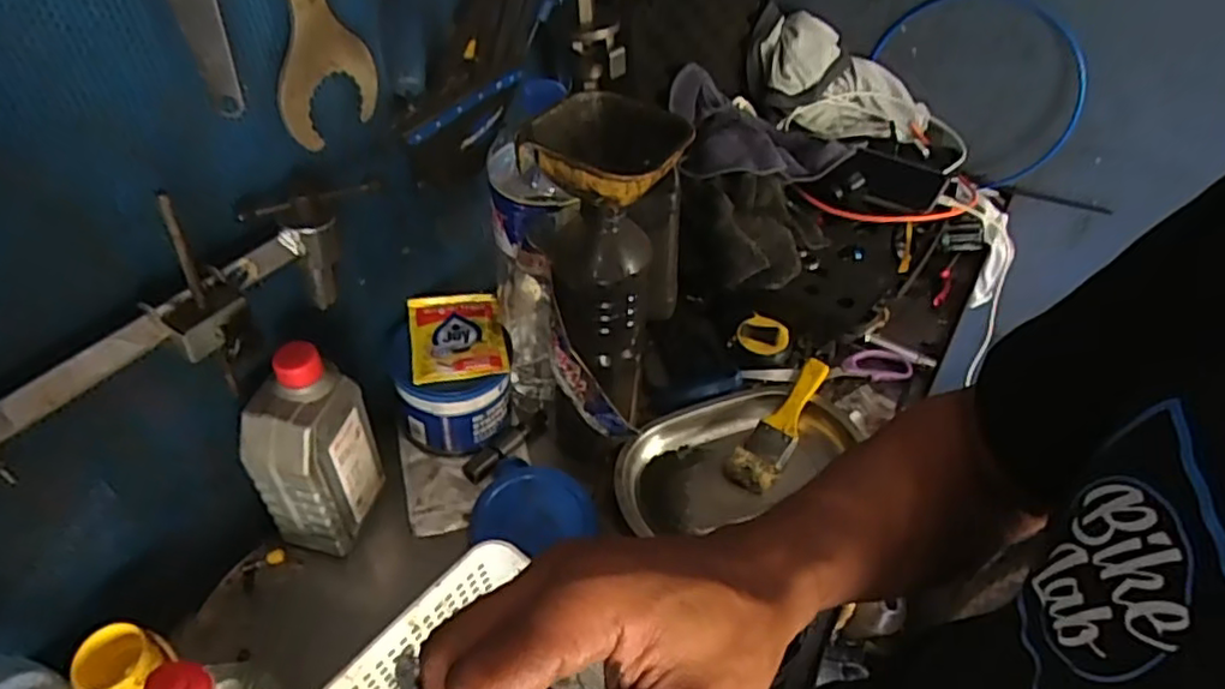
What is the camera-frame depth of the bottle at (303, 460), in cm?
54.6
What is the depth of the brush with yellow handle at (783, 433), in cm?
66.6
